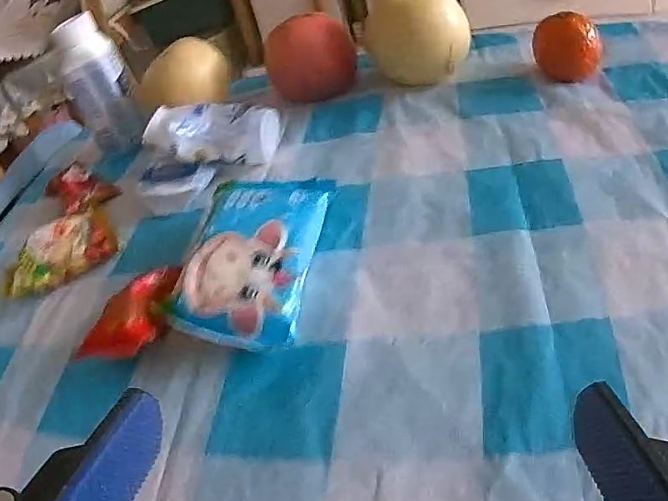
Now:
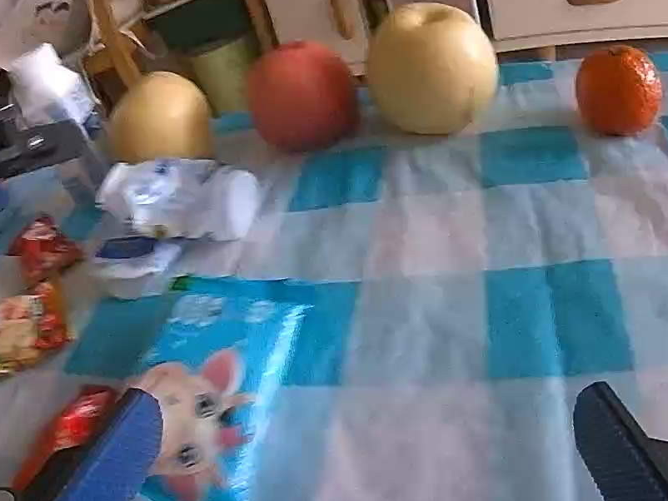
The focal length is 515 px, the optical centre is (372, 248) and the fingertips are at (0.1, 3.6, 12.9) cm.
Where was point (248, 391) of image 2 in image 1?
[292, 247]
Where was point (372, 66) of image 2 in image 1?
[368, 31]
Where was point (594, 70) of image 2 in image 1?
[546, 31]
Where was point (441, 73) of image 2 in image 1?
[426, 34]
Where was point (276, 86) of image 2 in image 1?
[293, 45]
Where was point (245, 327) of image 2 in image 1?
[286, 206]
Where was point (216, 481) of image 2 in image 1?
[271, 308]
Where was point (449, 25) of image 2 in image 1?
out of view
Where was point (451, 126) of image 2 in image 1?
[434, 77]
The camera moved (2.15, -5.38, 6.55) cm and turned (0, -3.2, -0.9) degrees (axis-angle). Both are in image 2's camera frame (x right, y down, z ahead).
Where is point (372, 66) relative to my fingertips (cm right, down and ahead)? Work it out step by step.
In image 1: (368, 31)
Lens distortion: too large to triangulate
Depth ≈ 29.4 cm
Right of the camera ≈ 0.0 cm
Down from the camera ≈ -10.9 cm
From the fingertips = (right, down, depth) - fingertips = (0.0, -10.9, 29.4) - (0.1, 3.6, 12.9) = (-0.1, -14.5, 16.5) cm
If I closed now, would that point be between the fingertips? no
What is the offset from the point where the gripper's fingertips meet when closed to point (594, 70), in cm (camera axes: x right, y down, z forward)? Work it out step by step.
In image 1: (546, 31)
Lens distortion: too large to triangulate
Depth ≈ 25.2 cm
Right of the camera ≈ 12.2 cm
Down from the camera ≈ -9.8 cm
From the fingertips = (right, down, depth) - fingertips = (12.2, -9.8, 25.2) - (0.1, 3.6, 12.9) = (12.1, -13.4, 12.3) cm
If I closed now, would that point be between the fingertips? no
